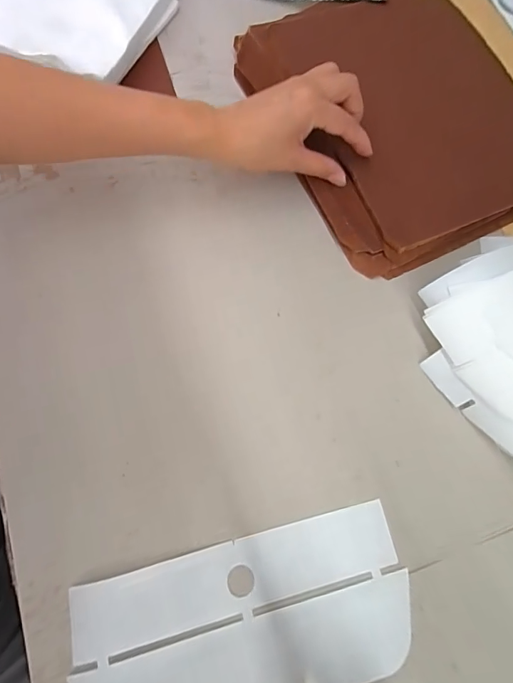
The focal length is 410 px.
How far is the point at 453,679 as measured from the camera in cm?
31.5

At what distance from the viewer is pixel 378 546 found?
323 millimetres

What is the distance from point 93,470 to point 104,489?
15mm

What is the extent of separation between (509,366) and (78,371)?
0.32m

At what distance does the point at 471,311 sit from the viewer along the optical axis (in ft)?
1.05

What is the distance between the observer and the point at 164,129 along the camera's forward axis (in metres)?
0.27

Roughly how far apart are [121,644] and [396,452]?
223mm

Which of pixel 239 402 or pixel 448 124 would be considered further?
pixel 448 124

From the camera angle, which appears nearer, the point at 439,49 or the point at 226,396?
the point at 226,396

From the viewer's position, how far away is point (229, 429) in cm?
32.7

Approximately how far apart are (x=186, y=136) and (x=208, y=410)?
0.21 meters

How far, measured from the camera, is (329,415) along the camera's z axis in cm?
33.2

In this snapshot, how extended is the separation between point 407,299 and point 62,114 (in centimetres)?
30.6

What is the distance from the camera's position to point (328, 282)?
0.34 metres

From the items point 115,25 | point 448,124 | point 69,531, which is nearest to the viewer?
point 69,531

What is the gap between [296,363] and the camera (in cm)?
33.6

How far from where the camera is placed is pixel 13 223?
0.32 metres

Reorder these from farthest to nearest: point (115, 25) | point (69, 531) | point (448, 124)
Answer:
point (448, 124) > point (115, 25) > point (69, 531)

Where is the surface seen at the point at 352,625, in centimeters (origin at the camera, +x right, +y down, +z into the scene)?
(6.2, 18.4, 31.1)

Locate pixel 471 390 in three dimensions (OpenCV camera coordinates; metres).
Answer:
(0.161, 0.034, 0.331)

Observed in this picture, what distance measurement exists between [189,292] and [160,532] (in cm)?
17.5

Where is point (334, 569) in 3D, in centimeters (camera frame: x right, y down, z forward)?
(5.2, 15.3, 31.6)

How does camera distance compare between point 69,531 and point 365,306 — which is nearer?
point 69,531
